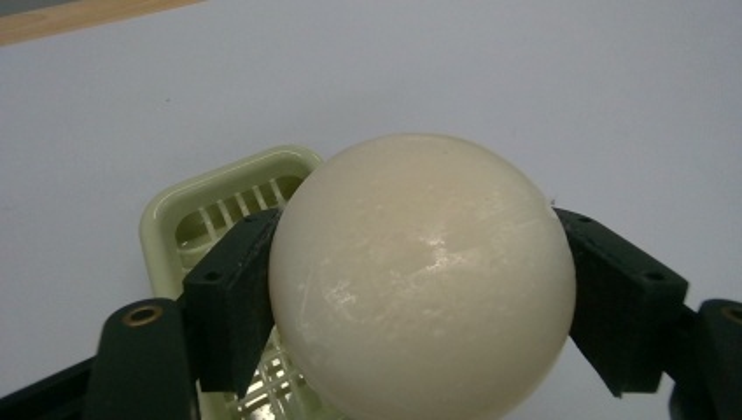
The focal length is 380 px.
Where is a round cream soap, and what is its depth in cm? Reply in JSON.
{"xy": [424, 268], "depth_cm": 6.9}
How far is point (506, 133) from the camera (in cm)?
22.9
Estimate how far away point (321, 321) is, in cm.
6.9
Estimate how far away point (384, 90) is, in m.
0.243
